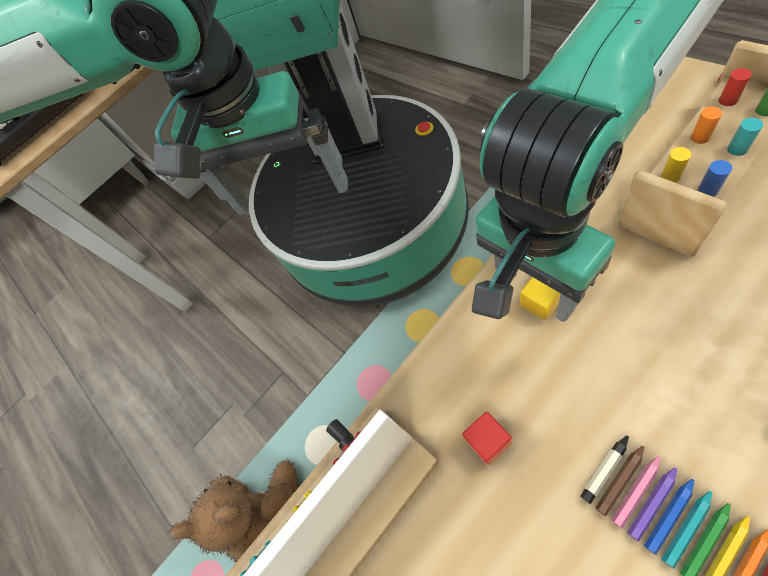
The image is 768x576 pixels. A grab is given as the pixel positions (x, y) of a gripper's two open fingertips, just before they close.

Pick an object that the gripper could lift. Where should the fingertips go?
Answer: [[468, 458], [507, 422]]

